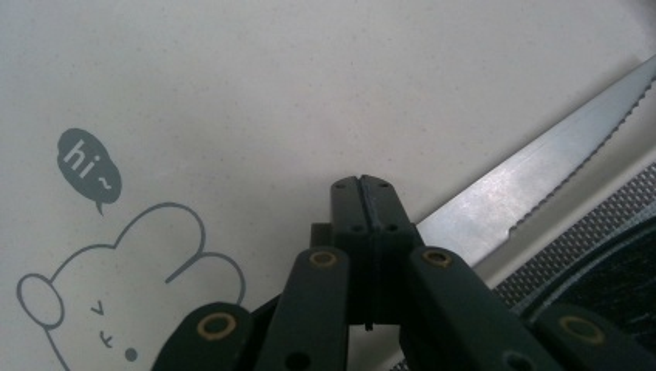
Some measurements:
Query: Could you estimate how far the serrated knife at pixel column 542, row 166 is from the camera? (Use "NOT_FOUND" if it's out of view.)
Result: Roughly 10.7 cm
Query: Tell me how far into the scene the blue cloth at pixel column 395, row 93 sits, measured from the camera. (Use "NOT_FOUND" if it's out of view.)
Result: NOT_FOUND
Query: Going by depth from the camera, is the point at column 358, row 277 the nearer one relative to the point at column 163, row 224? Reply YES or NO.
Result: YES
